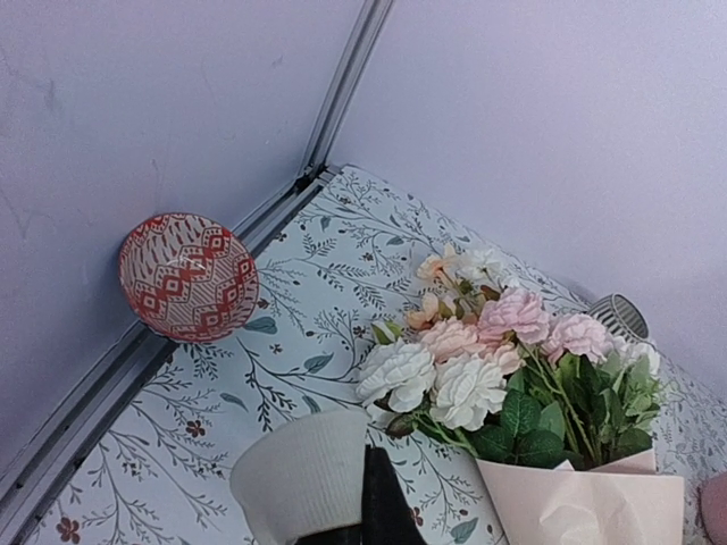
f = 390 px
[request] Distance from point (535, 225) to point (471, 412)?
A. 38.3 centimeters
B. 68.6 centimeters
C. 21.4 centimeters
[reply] A
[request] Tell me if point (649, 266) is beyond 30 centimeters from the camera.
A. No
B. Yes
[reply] B
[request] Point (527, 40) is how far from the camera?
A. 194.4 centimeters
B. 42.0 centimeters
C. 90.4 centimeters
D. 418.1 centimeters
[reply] B
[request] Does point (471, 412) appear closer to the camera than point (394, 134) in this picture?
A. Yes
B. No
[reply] A
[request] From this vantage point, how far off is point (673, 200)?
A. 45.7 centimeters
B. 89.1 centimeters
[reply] A
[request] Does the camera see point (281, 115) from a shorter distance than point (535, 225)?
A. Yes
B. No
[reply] A
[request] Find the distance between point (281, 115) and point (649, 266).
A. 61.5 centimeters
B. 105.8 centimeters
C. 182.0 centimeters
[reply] A
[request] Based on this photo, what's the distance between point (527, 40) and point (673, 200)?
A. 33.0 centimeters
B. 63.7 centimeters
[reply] A
